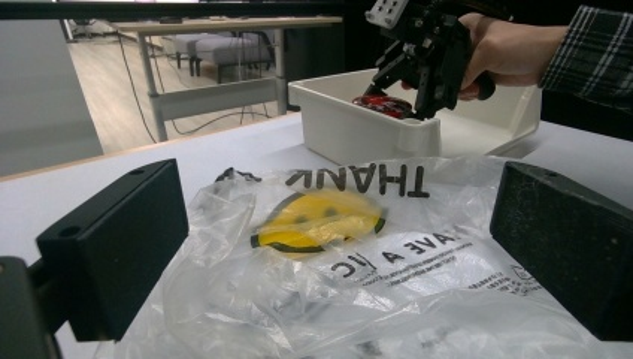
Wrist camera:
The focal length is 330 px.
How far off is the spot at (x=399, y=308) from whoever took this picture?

16.7 cm.

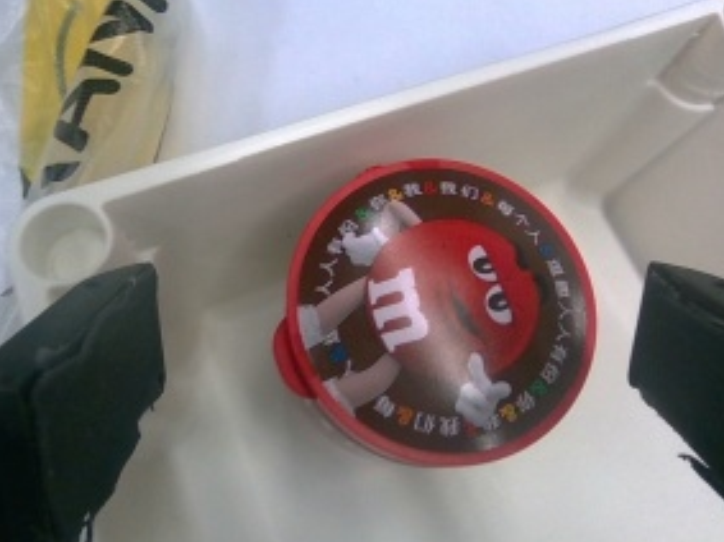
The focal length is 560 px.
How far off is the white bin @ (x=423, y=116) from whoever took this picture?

12.6 cm.

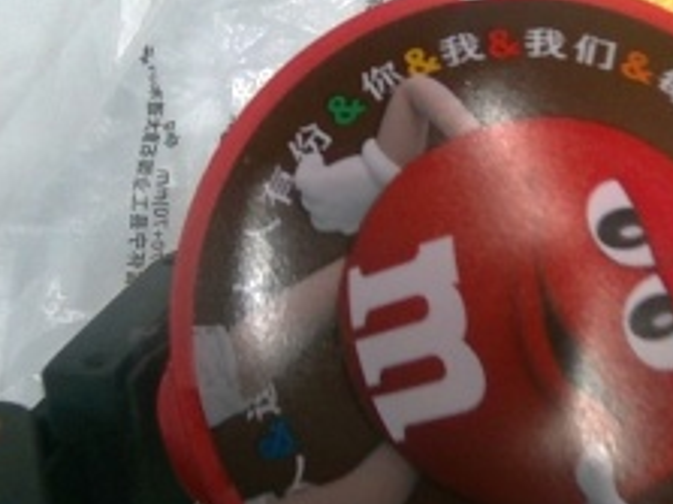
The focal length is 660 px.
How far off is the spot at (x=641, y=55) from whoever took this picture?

5.3 cm.

